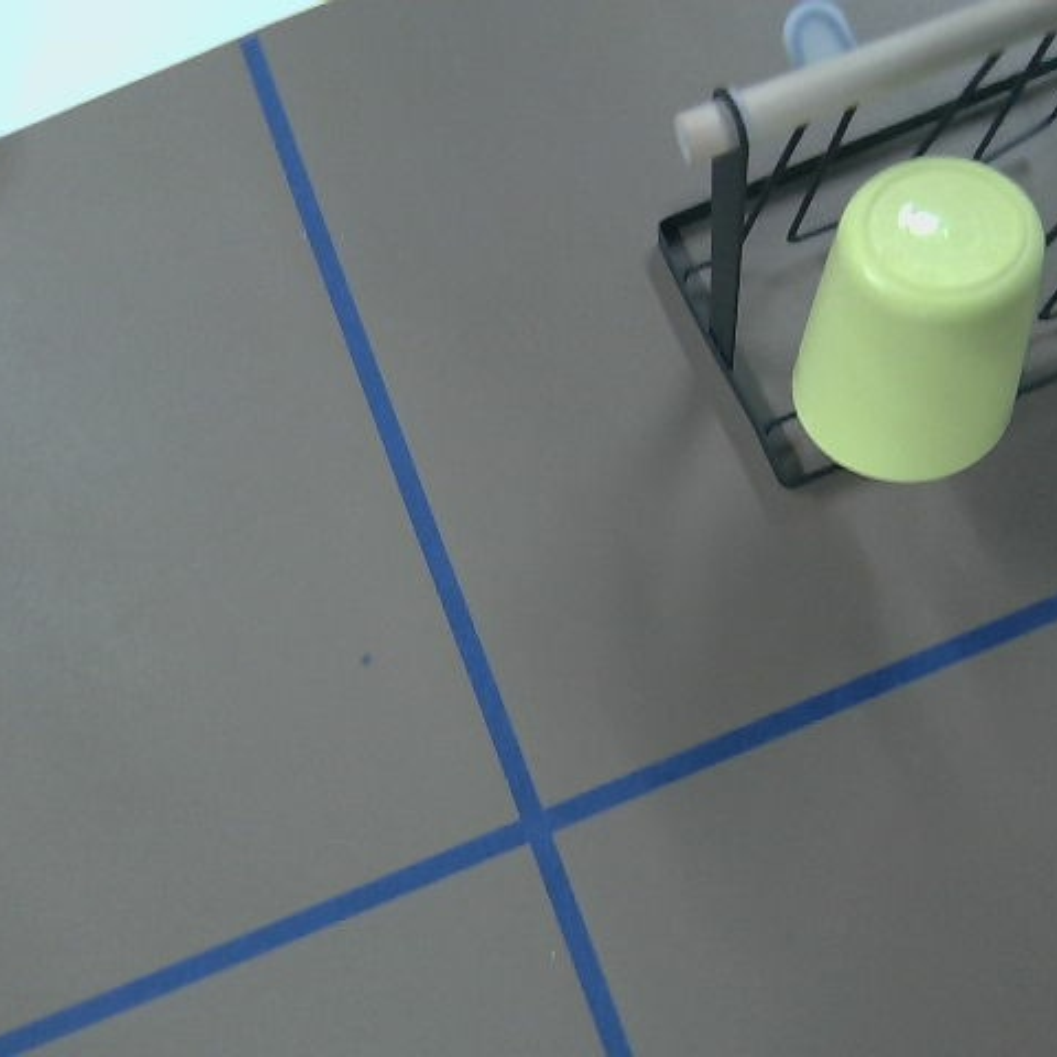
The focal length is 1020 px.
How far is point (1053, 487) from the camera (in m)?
0.44
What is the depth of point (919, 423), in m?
0.32
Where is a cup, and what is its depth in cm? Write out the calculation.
Position in the image: (906, 375)
Opposite edges: (881, 479), (961, 158)
Size in the image = √((961 - 881)² + (479 - 158)²) = 331 px
Real size ≈ 10.4 cm
Depth = focal length · real size / size in the image = 1020 · 10.4 / 331 = 32.0 cm
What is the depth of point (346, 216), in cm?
48.2
